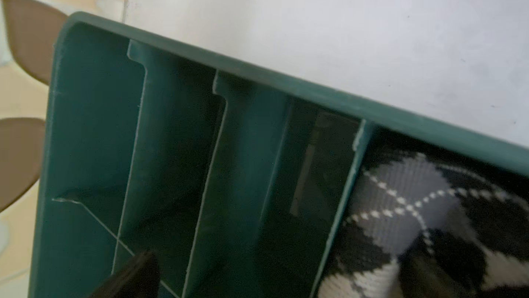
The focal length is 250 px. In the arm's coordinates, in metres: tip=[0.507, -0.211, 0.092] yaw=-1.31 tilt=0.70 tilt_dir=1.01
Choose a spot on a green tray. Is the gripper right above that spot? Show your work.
Green tray: pixel (154, 181)
Spot straight below the gripper: (335, 211)
Gap right in the image ≈ -0.104 m
Gap up in the image ≈ 0.018 m
Image right, in the arm's axes = (cos(yaw), sin(yaw)) = (cos(-1.31), sin(-1.31)) = (0.258, -0.966)
Image up, in the arm's axes = (-sin(yaw), cos(yaw)) = (0.966, 0.258)
Move = gap right × image right + gap up × image up = -0.104 × (0.258, -0.966) + 0.018 × (0.966, 0.258) = (-0.009, 0.105) m
Goal = tip + move = (0.507, -0.211) + (-0.009, 0.105) = (0.498, -0.106) m
Distance to move = √((-0.009)² + 0.105²) = 0.105 m
Lined up (within 0.02 m)? 0.105 ≥ 0.02, so no
